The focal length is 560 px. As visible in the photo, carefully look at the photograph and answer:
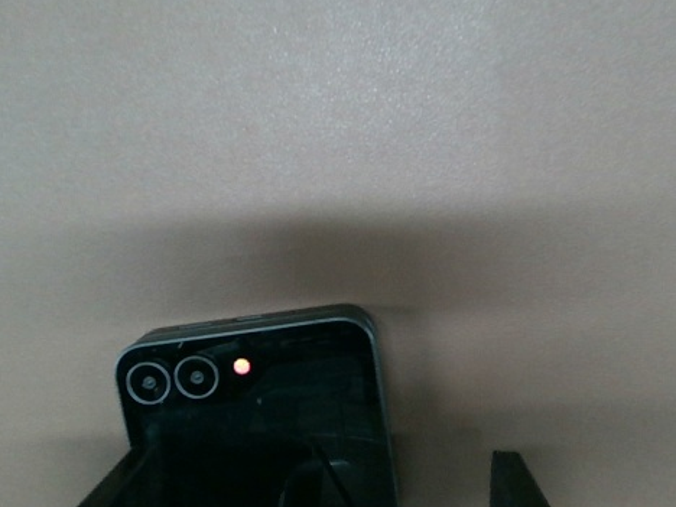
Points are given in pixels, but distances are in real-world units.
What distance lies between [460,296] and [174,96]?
0.312ft

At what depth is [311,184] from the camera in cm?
15.3

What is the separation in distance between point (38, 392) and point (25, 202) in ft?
0.181

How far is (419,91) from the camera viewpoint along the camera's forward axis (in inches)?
5.82

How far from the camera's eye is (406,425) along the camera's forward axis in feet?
0.531

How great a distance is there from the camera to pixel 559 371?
6.18 inches

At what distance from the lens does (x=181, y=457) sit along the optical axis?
0.147m

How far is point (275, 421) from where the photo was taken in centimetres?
14.4

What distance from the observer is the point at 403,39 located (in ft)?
0.479

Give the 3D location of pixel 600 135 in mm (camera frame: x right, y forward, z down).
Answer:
(71, 147, -32)

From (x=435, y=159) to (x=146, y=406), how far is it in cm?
10.0

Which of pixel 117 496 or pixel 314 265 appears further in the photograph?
pixel 314 265

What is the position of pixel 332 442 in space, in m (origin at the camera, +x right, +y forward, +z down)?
(-0.001, 0.144, 0.049)

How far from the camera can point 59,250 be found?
0.523 feet

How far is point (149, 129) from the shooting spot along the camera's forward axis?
0.502 ft

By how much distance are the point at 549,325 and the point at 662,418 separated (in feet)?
0.145

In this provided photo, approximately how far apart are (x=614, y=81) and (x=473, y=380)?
0.296ft

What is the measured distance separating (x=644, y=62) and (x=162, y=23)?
0.128 meters

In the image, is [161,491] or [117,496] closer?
[117,496]

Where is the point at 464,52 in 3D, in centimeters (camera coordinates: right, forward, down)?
(3.3, 14.6, -5.3)
